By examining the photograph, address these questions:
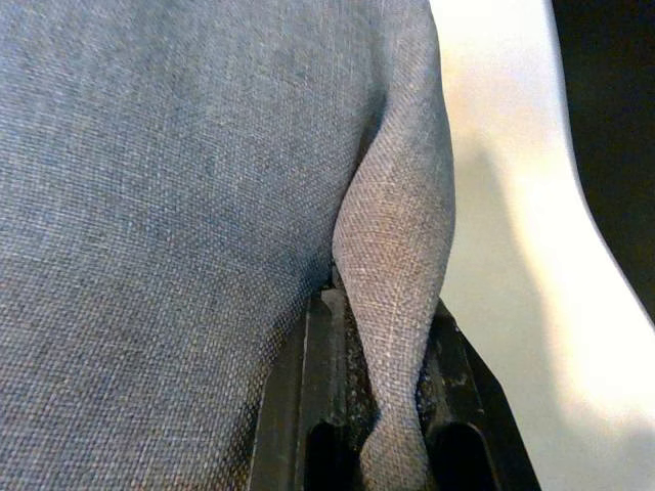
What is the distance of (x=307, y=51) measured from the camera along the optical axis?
11.4cm

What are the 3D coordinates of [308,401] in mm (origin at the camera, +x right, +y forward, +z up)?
(-3, 64, -25)

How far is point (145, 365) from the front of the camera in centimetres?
7.4

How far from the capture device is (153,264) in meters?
0.079

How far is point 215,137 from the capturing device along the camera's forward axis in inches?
3.68

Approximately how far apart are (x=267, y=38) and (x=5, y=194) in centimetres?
7.2

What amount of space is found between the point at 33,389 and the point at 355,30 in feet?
0.390

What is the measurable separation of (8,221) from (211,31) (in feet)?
0.212

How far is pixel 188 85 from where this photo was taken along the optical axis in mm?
96

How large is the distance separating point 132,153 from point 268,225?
3.1cm

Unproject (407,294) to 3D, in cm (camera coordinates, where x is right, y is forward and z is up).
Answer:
(1.5, 7.5, -1.0)

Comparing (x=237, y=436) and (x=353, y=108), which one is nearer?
(x=237, y=436)

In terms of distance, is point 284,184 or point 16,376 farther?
point 284,184

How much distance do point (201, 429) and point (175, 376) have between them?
10 mm

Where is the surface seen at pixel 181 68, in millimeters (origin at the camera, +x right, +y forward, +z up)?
(-34, 97, 40)

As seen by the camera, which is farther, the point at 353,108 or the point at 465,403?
the point at 353,108

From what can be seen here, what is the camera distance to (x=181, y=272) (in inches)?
3.18

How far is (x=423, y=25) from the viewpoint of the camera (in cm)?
12.3

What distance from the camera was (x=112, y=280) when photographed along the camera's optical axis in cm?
7.5

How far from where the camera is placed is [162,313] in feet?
0.253
